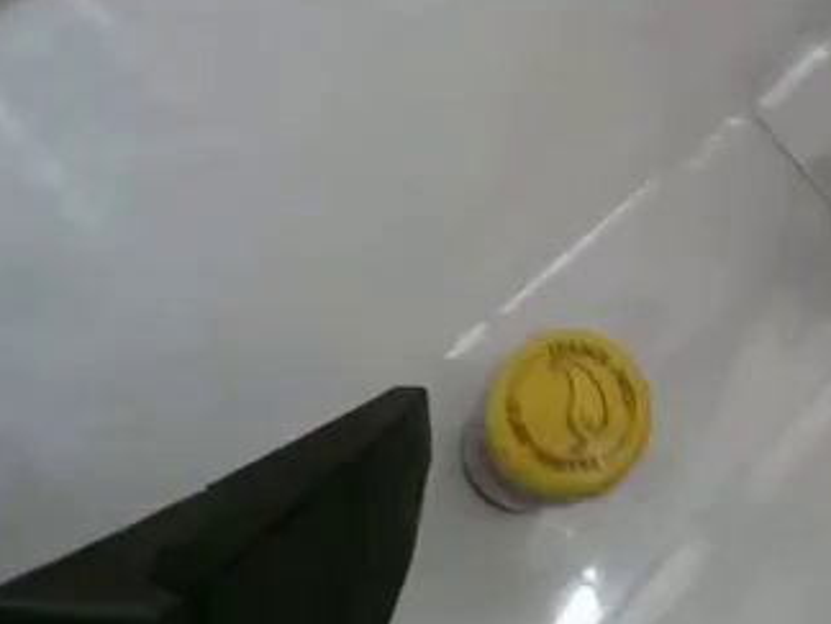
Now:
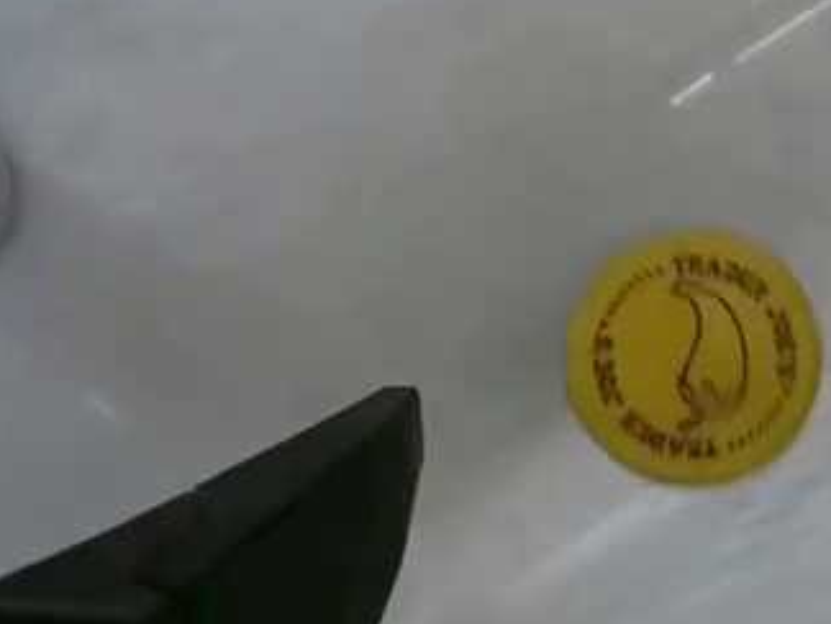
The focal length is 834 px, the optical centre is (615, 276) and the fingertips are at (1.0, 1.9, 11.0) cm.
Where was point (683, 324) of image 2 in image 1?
[561, 386]
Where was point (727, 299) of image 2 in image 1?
[585, 365]
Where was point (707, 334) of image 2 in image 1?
[577, 388]
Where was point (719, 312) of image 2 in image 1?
[581, 374]
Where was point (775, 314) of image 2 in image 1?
[616, 371]
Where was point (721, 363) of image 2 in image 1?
[589, 403]
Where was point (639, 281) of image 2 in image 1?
[527, 364]
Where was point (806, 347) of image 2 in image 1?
[639, 392]
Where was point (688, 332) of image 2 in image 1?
[565, 390]
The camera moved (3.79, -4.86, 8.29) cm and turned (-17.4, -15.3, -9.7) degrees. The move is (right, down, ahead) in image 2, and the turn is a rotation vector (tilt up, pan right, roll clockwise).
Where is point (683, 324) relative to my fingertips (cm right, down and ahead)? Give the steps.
Same point in image 1: (561, 386)
Lens distortion: small
With the camera's turn undone = (561, 386) rotated by (17.4, 15.3, 9.7) degrees = (791, 139)
Shift in y = 139 - 324 = -185 px
Pixels from centre = 139 - 276 = -137 px
Depth = (focal length * move down - pixels from centre * move ahead) / shift = (834 * (-4.86) - (-137) * 8.29) / (-185) = (-4053.24 - (-1135.73)) / (-185) = -2917.51 / (-185) = 15.8 cm
Right of the camera = (x - centre x) * depth / focal length = (683 - 615) * 15.8 / 834 = 1.3 cm
Down from the camera = (y - centre y) * depth / focal length = (324 - 276) * 15.8 / 834 = 0.9 cm
Offset = (right, down, depth) - fingertips = (1.3, 0.9, 15.8) - (1.0, 1.9, 11.0) = (0.3, -1.0, 4.8) cm
Between the fingers? no
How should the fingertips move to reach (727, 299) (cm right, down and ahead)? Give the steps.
Same point in image 1: (585, 365)
Lens distortion: small
With the camera's turn undone = (585, 365) rotated by (17.4, 15.3, 9.7) degrees = (820, 121)
Shift in y = 121 - 299 = -178 px
Pixels from centre = 121 - 276 = -155 px
Depth = (focal length * move down - pixels from centre * move ahead) / shift = (834 * (-4.86) - (-155) * 8.29) / (-178) = (-4053.24 - (-1284.95)) / (-178) = -2768.29 / (-178) = 15.6 cm
Right of the camera = (x - centre x) * depth / focal length = (727 - 615) * 15.6 / 834 = 2.1 cm
Down from the camera = (y - centre y) * depth / focal length = (299 - 276) * 15.6 / 834 = 0.4 cm
Offset = (right, down, depth) - fingertips = (2.1, 0.4, 15.6) - (1.0, 1.9, 11.0) = (1.1, -1.5, 4.6) cm
Between the fingers? no
